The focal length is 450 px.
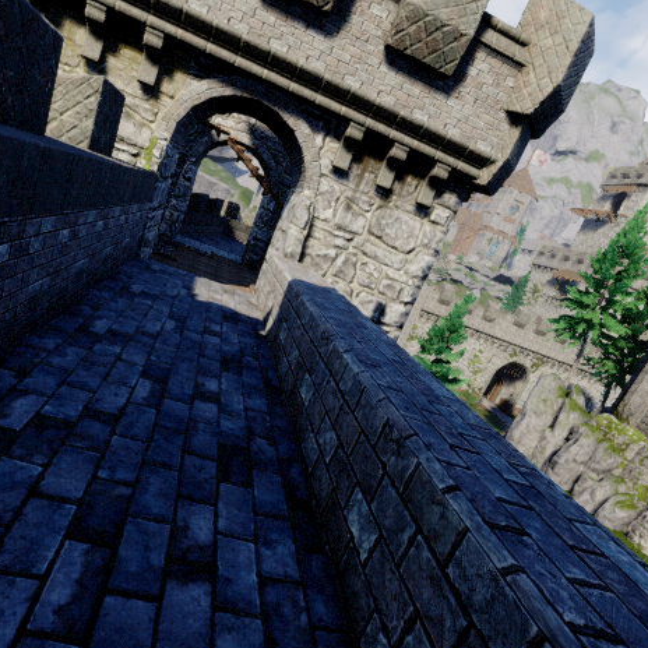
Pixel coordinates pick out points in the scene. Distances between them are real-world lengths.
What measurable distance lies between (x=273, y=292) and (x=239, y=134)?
10.7m

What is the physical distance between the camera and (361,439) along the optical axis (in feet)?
9.51

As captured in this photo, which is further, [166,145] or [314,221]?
[314,221]

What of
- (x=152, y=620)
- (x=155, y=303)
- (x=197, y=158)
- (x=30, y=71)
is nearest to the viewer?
(x=152, y=620)

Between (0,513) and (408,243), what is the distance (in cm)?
945

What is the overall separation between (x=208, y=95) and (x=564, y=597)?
939 cm

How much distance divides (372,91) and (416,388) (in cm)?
735

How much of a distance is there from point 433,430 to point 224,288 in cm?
763

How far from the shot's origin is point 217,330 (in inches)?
256

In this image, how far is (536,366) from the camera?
5735 cm

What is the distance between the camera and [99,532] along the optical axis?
2228 millimetres

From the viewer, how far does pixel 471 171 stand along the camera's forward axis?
32.3 ft

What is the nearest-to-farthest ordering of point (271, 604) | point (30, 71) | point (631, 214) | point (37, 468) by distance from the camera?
1. point (271, 604)
2. point (37, 468)
3. point (30, 71)
4. point (631, 214)

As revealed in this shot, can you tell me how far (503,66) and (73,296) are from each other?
8.93 meters

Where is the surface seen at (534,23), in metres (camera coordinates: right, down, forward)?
(3.94, -5.67, 9.35)

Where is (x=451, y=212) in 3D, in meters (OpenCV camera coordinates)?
(2.80, -2.43, 10.49)

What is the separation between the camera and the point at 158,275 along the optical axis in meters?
8.25

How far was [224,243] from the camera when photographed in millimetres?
22775

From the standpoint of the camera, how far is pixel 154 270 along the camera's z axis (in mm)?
8647

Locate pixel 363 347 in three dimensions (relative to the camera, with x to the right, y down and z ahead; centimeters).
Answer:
(35, 23, 414)

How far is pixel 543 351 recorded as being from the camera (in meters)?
56.3

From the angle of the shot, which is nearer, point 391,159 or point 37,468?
point 37,468
